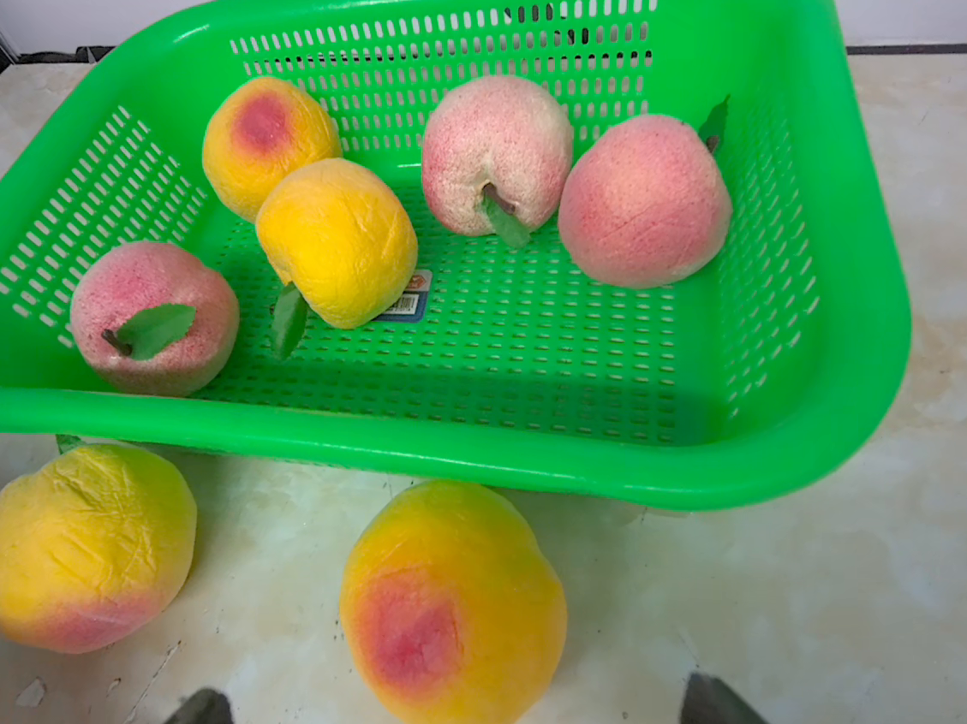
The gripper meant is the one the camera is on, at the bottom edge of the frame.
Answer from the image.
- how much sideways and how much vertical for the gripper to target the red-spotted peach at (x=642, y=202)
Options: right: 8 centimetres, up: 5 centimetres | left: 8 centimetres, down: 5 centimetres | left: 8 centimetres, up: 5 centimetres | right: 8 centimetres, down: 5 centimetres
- right: 8 centimetres, up: 5 centimetres
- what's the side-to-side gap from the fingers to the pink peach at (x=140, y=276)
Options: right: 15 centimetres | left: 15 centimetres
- left: 15 centimetres
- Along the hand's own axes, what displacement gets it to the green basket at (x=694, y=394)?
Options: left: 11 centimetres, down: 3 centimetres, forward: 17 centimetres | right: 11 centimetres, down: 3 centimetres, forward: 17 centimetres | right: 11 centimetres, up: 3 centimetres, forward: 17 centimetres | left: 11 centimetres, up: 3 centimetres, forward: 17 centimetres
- right: 11 centimetres, down: 3 centimetres, forward: 17 centimetres
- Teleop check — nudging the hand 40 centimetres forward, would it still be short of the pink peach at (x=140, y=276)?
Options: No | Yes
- No
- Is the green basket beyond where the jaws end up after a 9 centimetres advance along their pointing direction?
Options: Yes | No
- Yes
